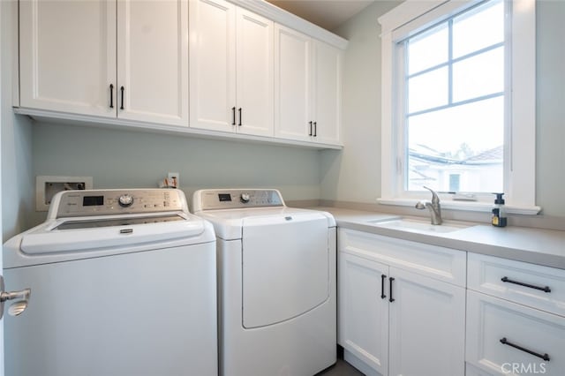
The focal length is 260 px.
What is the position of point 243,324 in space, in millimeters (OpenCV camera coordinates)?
(-190, 661, 1279)

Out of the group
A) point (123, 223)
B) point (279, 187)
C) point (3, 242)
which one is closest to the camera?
point (3, 242)

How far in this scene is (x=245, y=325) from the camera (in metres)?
1.29

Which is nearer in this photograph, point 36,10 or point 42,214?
point 36,10

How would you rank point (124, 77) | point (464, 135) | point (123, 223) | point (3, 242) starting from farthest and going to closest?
point (464, 135)
point (124, 77)
point (123, 223)
point (3, 242)

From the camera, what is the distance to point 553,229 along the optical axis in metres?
1.29

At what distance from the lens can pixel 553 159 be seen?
1298 millimetres

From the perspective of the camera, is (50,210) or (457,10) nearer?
(50,210)

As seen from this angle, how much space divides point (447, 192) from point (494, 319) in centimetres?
94

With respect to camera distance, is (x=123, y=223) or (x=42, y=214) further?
(x=42, y=214)

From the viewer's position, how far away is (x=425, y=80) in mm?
1931

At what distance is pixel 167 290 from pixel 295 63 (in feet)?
5.90

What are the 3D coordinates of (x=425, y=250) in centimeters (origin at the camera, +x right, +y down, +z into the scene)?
(67, 29, 125)

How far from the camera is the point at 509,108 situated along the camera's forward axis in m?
1.45

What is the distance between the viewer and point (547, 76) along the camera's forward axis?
131 cm

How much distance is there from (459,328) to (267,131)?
1547mm

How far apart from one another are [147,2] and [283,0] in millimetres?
1079

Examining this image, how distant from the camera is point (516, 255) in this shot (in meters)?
0.94

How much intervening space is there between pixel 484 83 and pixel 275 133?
1347mm

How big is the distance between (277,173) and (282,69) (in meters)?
0.85

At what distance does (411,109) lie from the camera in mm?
2010

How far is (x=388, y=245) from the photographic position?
141 cm

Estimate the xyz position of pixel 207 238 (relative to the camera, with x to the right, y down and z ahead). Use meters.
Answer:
(-0.34, 0.23, 1.18)
